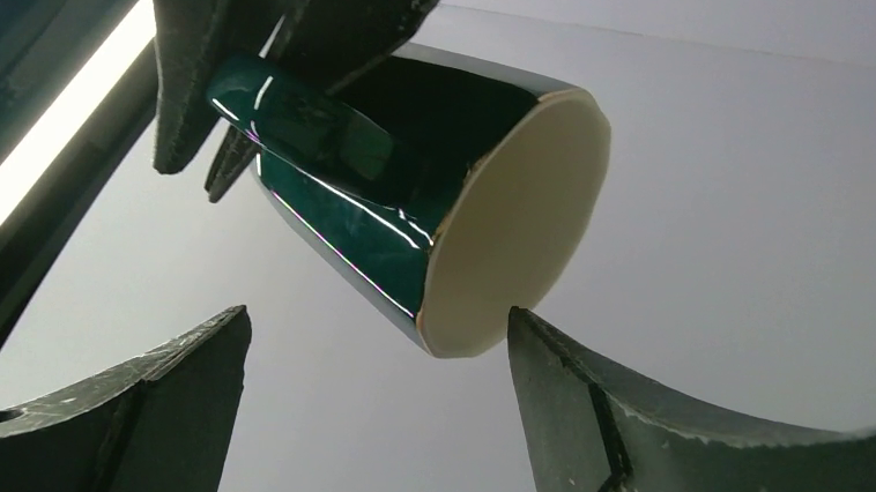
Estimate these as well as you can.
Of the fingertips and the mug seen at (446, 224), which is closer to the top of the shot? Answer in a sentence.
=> The mug seen at (446, 224) is nearer the top of the shot than the fingertips.
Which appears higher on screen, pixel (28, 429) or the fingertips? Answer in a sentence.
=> The fingertips are higher in the picture.
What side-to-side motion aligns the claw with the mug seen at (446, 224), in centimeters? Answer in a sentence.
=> The lateral offset of the mug seen at (446, 224) from the gripper fingertips is 1.7 cm right.
